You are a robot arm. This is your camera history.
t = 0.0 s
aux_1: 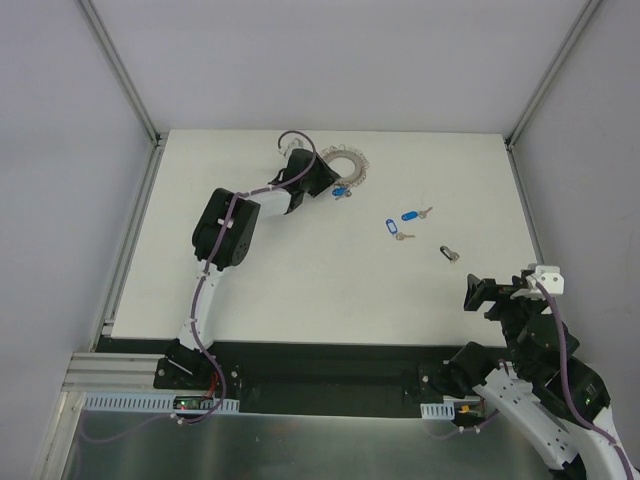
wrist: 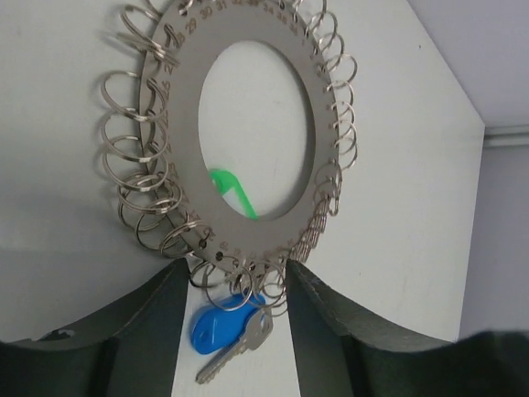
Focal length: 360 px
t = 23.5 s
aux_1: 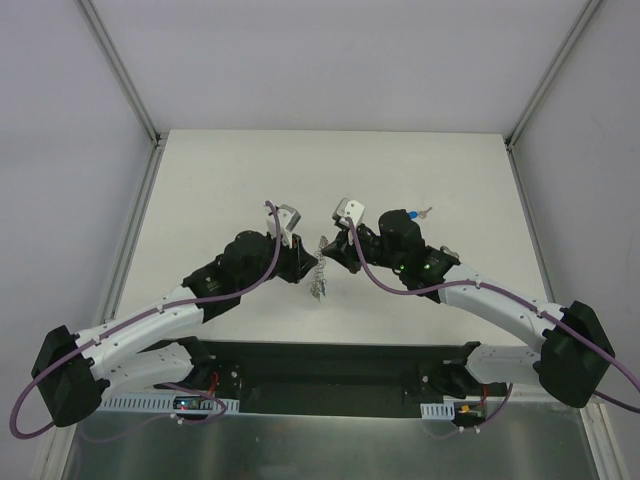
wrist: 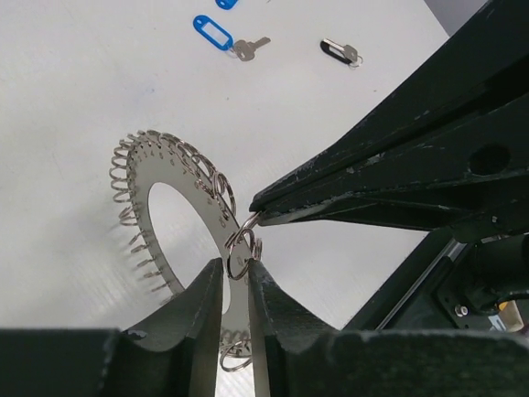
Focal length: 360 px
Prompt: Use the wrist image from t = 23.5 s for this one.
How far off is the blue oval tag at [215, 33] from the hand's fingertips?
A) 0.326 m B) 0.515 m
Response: A

